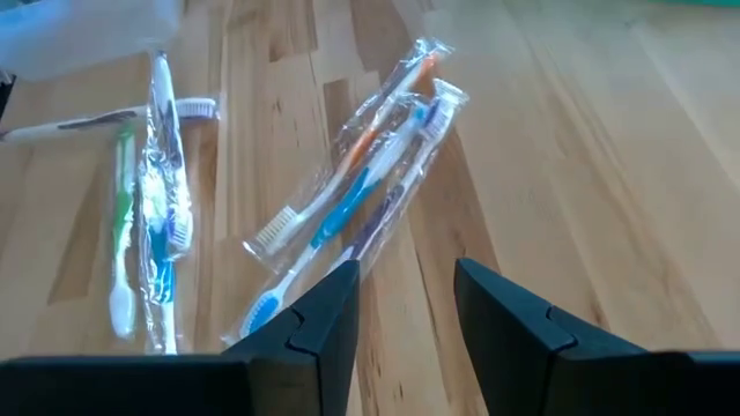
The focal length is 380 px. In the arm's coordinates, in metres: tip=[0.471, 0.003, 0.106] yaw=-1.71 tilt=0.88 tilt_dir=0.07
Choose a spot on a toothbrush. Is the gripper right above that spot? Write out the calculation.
Toothbrush: at (268, 304)
Going straight down, the gripper lands at: (444, 333)
Gap right in the image ≈ -0.099 m
Gap up in the image ≈ 0.017 m
Image right, in the arm's axes = (cos(yaw), sin(yaw)) = (cos(-1.71), sin(-1.71)) = (-0.139, -0.990)
Image up, in the arm's axes = (-sin(yaw), cos(yaw)) = (0.990, -0.139)
Move = gap right * image right + gap up * image up = -0.099 * (-0.139, -0.990) + 0.017 * (0.990, -0.139) = (0.031, 0.096) m
Target = tip + move = (0.471, 0.003) + (0.031, 0.096) = (0.502, 0.099) m
Distance to move = sqrt(0.031^2 + 0.096^2) = 0.101 m
Lined up (within 0.02 m)? 0.101 >= 0.02, so no
